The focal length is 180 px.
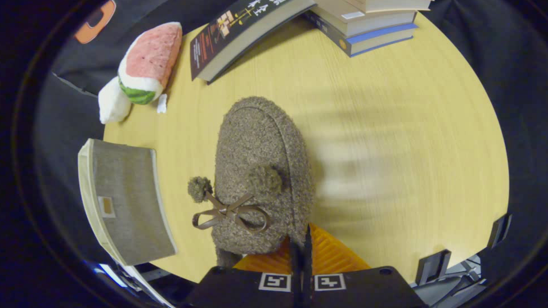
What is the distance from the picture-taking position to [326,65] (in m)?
0.250

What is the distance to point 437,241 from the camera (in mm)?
148

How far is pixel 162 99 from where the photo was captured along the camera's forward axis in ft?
1.166

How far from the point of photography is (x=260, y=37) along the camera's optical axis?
24.4 centimetres

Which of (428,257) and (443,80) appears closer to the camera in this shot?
(428,257)

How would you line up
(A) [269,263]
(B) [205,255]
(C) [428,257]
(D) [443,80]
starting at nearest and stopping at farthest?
(A) [269,263] < (C) [428,257] < (D) [443,80] < (B) [205,255]

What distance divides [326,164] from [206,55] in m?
0.304

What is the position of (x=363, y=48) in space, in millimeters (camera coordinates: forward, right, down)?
(216, 133, -195)

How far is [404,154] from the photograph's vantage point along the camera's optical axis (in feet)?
0.635

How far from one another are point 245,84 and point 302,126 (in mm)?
140

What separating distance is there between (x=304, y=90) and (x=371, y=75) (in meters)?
0.110

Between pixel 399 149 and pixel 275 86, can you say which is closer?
pixel 399 149

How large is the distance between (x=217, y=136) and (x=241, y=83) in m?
0.116

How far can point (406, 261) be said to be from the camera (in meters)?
0.161

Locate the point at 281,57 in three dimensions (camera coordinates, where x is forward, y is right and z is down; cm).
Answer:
(28.0, 0.6, -19.6)

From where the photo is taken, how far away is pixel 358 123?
222 mm

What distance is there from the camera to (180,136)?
0.327 metres
